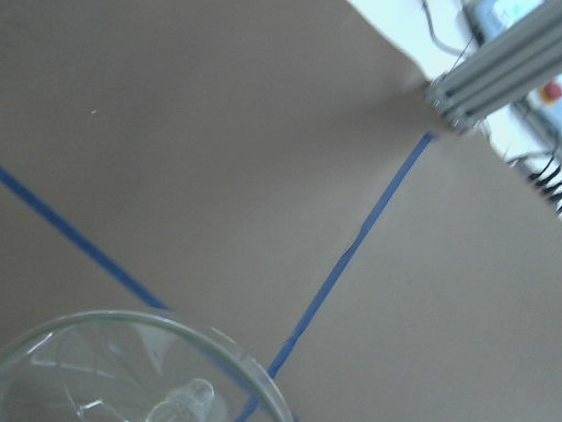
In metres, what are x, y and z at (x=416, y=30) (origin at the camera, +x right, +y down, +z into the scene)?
(0.276, -0.371, 1.059)

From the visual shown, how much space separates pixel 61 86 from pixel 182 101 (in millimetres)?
113

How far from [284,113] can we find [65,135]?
22.8 cm

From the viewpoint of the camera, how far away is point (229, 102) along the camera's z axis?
0.533m

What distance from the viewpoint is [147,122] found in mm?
490

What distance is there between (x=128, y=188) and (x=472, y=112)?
1.318 ft

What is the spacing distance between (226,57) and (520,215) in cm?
42.8

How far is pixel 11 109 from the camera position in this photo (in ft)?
1.438

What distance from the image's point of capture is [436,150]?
0.635 m

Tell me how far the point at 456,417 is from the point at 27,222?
0.484 meters

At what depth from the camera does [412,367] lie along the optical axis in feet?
1.814

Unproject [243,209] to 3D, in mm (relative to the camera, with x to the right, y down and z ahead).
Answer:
(-38, -2, 511)

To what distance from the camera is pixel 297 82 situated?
0.575 m

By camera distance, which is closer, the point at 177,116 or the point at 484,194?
the point at 177,116

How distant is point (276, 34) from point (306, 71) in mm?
54

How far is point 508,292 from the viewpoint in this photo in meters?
0.637

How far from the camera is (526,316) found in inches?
25.24

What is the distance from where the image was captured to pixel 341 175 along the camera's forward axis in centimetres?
57.0

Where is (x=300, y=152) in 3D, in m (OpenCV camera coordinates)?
(0.021, -0.064, 0.555)

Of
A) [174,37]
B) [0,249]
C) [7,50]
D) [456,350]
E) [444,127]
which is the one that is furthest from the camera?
[444,127]

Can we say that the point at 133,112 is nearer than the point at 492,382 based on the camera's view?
Yes

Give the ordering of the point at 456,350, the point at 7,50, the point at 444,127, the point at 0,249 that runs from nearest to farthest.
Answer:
1. the point at 0,249
2. the point at 7,50
3. the point at 456,350
4. the point at 444,127

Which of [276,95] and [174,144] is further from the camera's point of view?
[276,95]
